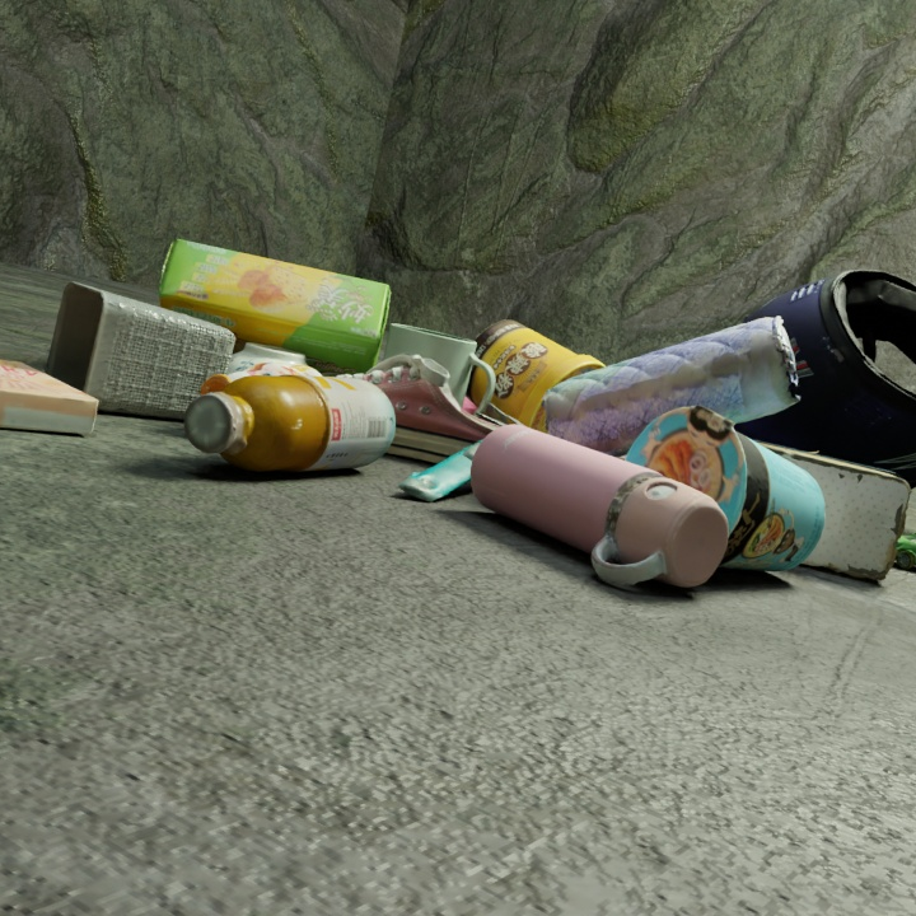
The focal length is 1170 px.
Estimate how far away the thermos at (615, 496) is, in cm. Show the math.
Edges: (472, 457), (720, 563)
Physical span across the line of sight ≈ 17.5 cm
Apparent span = √((720 - 472)² + (563 - 457)²) = 270 px
Distance = focal length × physical span / apparent span = 1170 × 17.5 / 270 = 75.8 cm
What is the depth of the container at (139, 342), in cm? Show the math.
Edges: (56, 319), (225, 369)
Physical span across the line of sight ≈ 14.1 cm
Apparent span = √((225 - 56)² + (369 - 319)²) = 176 px
Distance = focal length × physical span / apparent span = 1170 × 14.1 / 176 = 93.7 cm
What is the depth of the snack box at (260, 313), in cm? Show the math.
Edges: (158, 284), (384, 332)
Physical span across the line of sight ≈ 23.0 cm
Apparent span = √((384 - 158)² + (332 - 284)²) = 231 px
Distance = focal length × physical span / apparent span = 1170 × 23.0 / 231 = 116.5 cm
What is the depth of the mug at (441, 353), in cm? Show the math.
Edges: (387, 328), (495, 388)
Physical span across the line of sight ≈ 11.8 cm
Apparent span = √((495 - 387)² + (388 - 328)²) = 124 px
Distance = focal length × physical span / apparent span = 1170 × 11.8 / 124 = 111.3 cm
